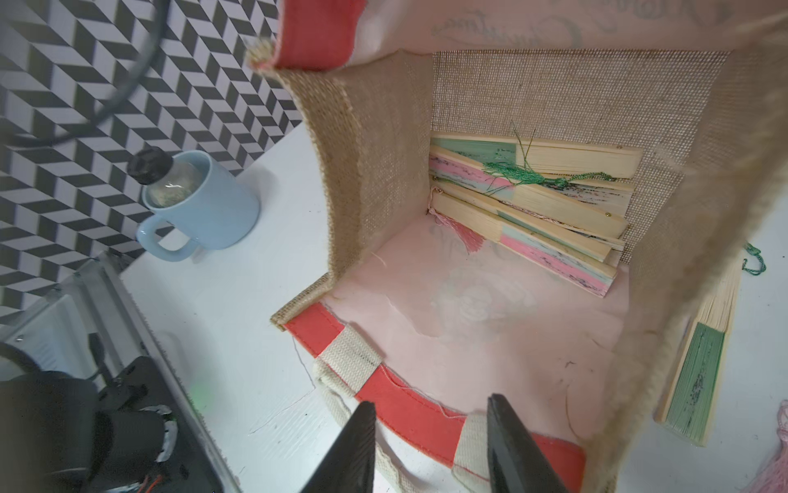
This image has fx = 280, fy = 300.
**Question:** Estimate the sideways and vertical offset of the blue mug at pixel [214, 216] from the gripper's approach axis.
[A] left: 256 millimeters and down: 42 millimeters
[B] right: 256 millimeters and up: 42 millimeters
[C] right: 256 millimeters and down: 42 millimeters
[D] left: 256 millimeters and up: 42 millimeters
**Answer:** [A]

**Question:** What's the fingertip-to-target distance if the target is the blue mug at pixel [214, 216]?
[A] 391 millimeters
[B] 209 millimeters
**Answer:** [A]

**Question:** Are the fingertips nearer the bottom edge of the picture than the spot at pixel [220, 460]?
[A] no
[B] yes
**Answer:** [A]

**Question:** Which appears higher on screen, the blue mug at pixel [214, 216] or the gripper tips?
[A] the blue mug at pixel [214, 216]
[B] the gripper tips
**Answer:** [A]

